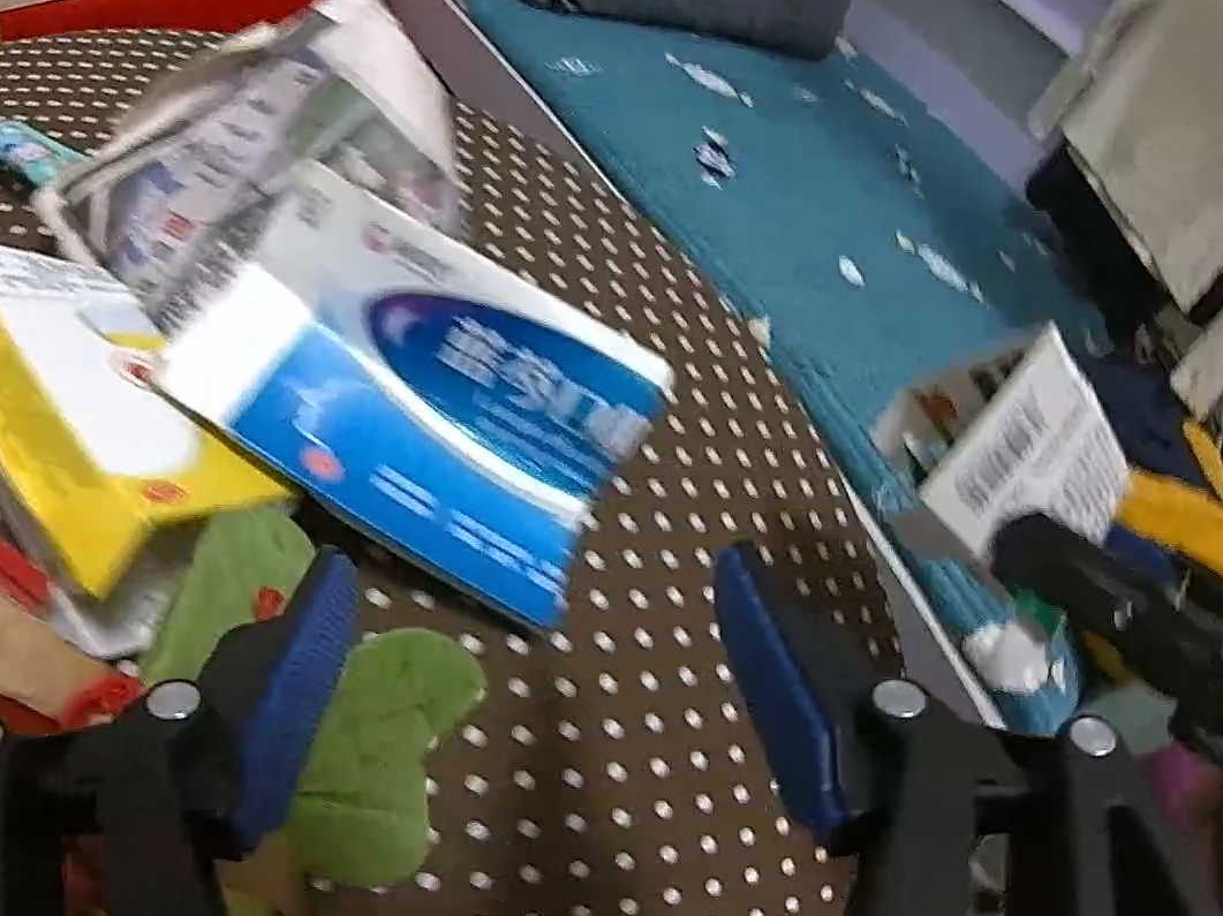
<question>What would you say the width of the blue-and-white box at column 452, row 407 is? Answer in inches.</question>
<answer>To grasp the blue-and-white box at column 452, row 407, the gripper must open about 2.9 inches.</answer>
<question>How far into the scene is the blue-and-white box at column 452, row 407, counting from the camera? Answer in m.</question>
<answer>Measured from the camera, the blue-and-white box at column 452, row 407 is 0.190 meters away.</answer>
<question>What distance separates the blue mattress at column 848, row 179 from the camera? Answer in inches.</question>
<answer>The z-distance from the camera to the blue mattress at column 848, row 179 is 41.9 inches.</answer>
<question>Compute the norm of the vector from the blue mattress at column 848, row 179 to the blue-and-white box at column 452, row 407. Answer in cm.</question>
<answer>The distance from the blue mattress at column 848, row 179 to the blue-and-white box at column 452, row 407 is 108.5 centimeters.</answer>
